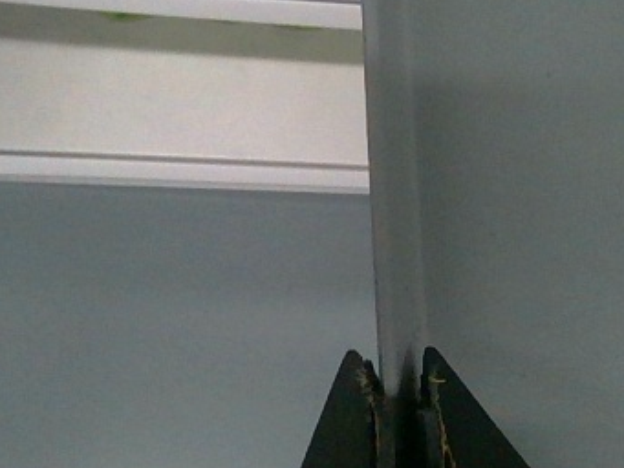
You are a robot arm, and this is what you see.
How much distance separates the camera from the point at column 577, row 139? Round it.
12 cm
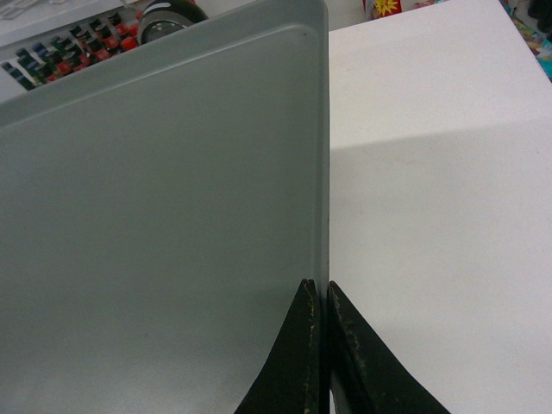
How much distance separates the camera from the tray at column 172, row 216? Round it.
15 cm
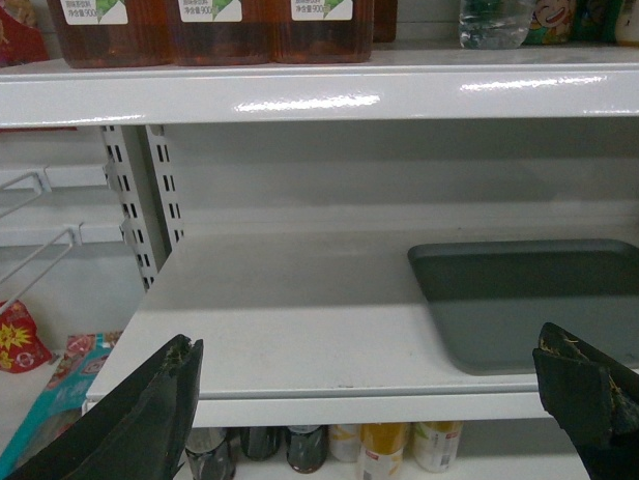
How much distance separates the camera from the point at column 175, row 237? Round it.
70 cm
